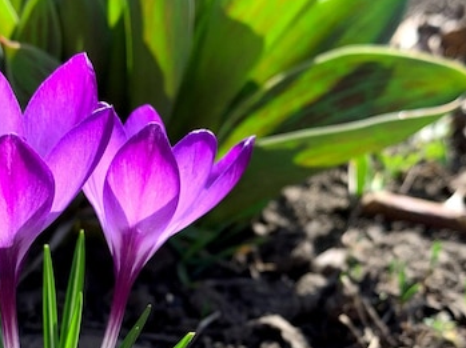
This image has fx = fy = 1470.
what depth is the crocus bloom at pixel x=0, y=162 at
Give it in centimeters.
33.9cm

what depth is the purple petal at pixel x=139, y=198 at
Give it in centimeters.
35.8cm

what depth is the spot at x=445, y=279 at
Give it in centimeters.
59.1cm

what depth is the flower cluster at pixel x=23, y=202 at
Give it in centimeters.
34.8cm

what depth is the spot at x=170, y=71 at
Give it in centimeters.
52.2cm

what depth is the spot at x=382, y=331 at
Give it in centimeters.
54.0cm

